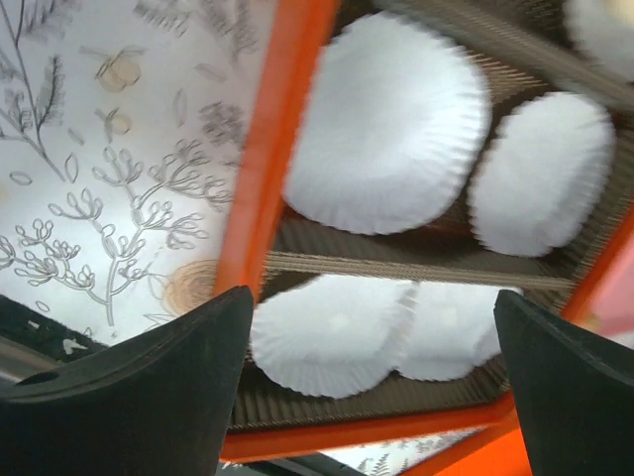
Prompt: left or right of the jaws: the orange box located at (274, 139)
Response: left

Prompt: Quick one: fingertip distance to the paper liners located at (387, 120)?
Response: roughly 3.4 inches

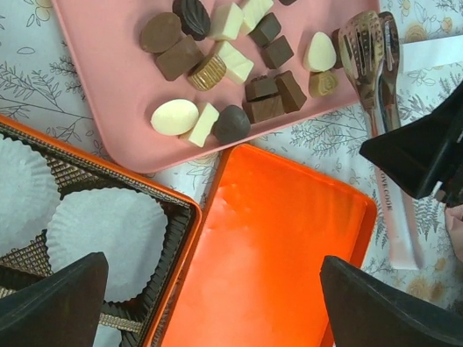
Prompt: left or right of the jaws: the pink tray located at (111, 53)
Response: left

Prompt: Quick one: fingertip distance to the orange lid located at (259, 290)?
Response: roughly 9.8 inches

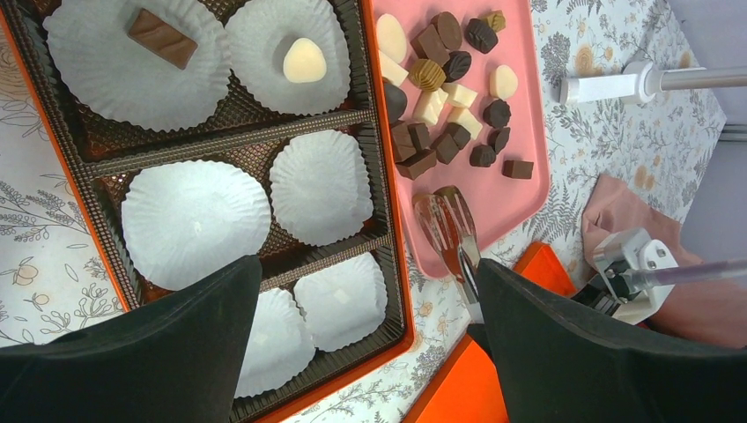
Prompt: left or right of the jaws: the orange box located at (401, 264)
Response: right

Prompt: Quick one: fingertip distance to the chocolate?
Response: roughly 10.4 inches

